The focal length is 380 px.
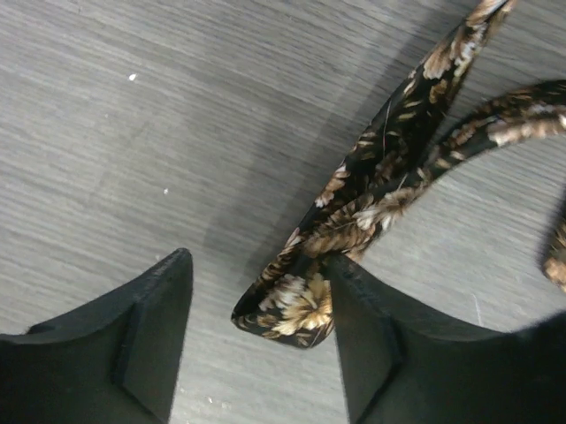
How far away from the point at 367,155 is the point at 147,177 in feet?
0.286

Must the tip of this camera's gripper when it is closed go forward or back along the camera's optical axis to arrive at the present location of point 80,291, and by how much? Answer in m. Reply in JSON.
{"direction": "forward", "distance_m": 0.020}

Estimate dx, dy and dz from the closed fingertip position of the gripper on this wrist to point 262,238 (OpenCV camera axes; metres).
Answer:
(0.001, -0.008, 0.013)

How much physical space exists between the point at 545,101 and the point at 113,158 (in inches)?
6.11

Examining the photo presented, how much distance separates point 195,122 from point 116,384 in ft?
0.334

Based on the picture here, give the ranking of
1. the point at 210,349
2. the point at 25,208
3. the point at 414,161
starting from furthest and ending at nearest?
the point at 210,349 > the point at 25,208 > the point at 414,161

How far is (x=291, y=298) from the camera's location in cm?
13.9

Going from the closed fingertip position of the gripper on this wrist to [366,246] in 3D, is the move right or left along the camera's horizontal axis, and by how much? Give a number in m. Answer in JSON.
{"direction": "right", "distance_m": 0.039}

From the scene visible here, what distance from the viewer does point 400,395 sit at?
72 millimetres

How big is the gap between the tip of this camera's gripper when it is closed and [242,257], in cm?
1.7

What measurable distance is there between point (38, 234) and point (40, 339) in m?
0.121

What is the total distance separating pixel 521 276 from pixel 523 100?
0.256ft

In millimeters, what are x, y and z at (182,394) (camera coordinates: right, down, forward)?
(-50, 91, 187)

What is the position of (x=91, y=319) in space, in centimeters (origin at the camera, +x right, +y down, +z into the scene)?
(-4.1, 2.3, 7.9)

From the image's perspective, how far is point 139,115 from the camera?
14.6 centimetres

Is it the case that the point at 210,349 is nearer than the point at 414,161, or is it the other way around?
the point at 414,161

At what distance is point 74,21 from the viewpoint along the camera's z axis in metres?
0.135

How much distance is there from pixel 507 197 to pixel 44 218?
0.193m

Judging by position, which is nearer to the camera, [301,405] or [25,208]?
[25,208]

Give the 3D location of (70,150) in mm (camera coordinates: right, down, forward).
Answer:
(-86, -25, 150)

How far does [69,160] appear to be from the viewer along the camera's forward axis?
151 mm

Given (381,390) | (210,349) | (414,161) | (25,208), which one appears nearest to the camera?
(381,390)

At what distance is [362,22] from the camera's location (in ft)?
0.449

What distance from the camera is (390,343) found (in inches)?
2.99

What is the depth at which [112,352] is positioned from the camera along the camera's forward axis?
6.9 cm

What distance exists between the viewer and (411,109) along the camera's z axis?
0.128m

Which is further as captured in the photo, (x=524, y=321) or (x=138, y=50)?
(x=524, y=321)
